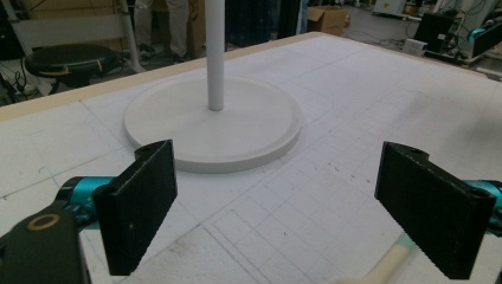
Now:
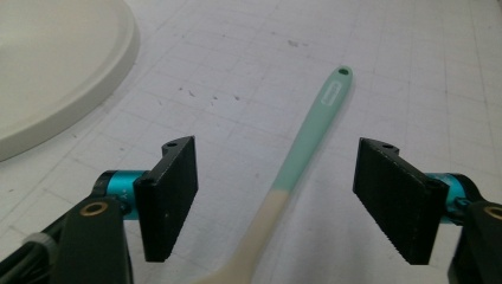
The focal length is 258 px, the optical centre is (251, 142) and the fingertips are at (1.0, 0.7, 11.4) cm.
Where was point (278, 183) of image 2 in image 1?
[400, 242]
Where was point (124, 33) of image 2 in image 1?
[297, 120]
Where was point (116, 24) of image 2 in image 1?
[290, 113]
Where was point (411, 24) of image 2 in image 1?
out of view
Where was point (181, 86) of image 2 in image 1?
[330, 162]
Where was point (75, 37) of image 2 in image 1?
[266, 115]
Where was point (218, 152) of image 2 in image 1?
[355, 210]
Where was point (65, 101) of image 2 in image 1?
[264, 150]
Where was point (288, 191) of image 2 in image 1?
[408, 248]
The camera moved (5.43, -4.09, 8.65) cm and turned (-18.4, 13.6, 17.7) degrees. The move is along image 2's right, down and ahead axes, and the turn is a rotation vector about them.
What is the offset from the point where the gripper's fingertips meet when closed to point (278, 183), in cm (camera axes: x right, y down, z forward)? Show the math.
In image 1: (400, 242)
Lens distortion: small
Without the rotation = (400, 242) rotated by (18.4, -13.6, -17.7) degrees = (331, 117)
Disparity in y = 117 - 183 = -66 px
Pixels from centre = 117 - 142 = -25 px
Depth = (focal length * move down - pixels from centre * move ahead) / disparity = (258 * (-4.09) - (-25) * 8.65) / (-66) = (-1055.22 - (-216.25)) / (-66) = -838.97 / (-66) = 12.7 cm
Right of the camera = (x - centre x) * depth / focal length = (278 - 251) * 12.7 / 258 = 1.3 cm
Down from the camera = (y - centre y) * depth / focal length = (183 - 142) * 12.7 / 258 = 2.0 cm
Offset = (right, down, depth) - fingertips = (1.3, 2.0, 12.7) - (1.0, 0.7, 11.4) = (0.3, 1.3, 1.3) cm
If I closed now, would that point be between the fingertips? maybe
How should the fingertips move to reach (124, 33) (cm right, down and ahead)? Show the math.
In image 1: (297, 120)
Lens distortion: small
Without the rotation = (297, 120) rotated by (18.4, -13.6, -17.7) degrees = (214, 28)
Disparity in x = 214 - 124 = 90 px
Pixels from centre = 214 - 251 = -37 px
Depth = (focal length * move right - pixels from centre * move ahead) / disparity = (258 * 5.43 - (-37) * 8.65) / 90 = (1400.94 - (-320.05)) / 90 = 1720.99 / 90 = 19.1 cm
Right of the camera = (x - centre x) * depth / focal length = (124 - 251) * 19.1 / 258 = -9.4 cm
Down from the camera = (y - centre y) * depth / focal length = (33 - 142) * 19.1 / 258 = -8.1 cm
Offset = (right, down, depth) - fingertips = (-9.4, -8.1, 19.1) - (1.0, 0.7, 11.4) = (-10.4, -8.8, 7.7) cm
If I closed now, would that point be between the fingertips? no
